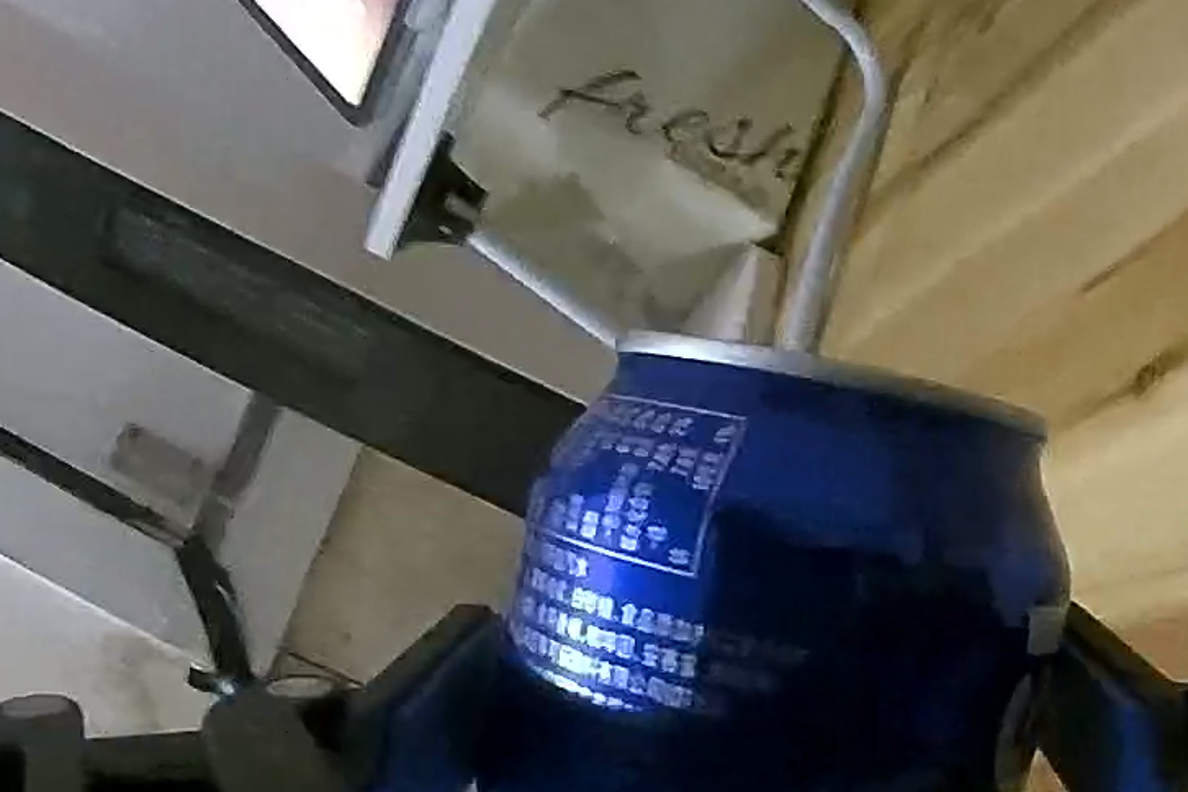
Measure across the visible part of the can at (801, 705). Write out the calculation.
Actual size ≈ 5.8 cm
Opposite edges: (511, 645), (1032, 753)
Apparent size = √((1032 − 511)² + (753 − 645)²) = 532 px
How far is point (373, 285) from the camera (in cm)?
60.4
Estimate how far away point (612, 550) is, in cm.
12.2
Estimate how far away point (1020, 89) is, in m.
0.489
